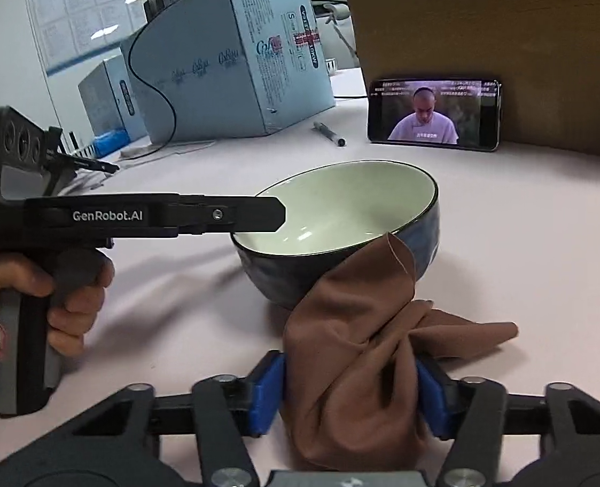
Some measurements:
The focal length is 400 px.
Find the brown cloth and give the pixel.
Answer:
column 364, row 358
